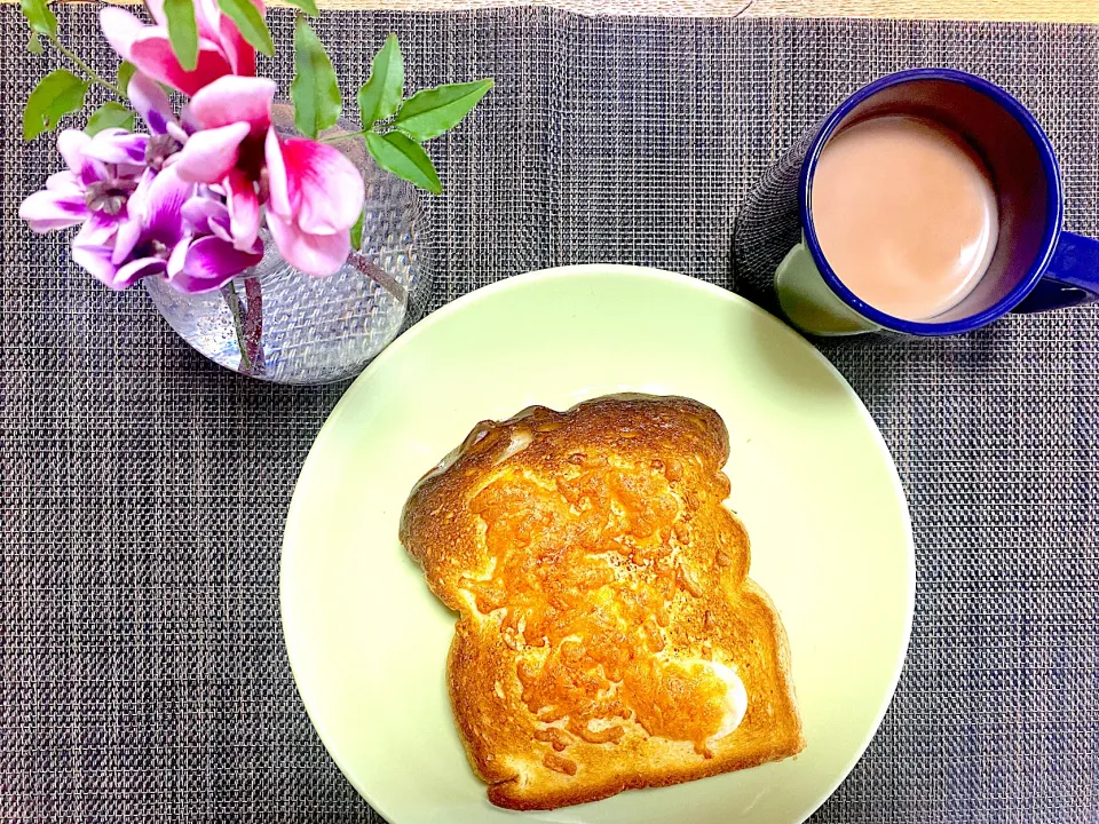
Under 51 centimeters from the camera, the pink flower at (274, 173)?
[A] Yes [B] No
[A]
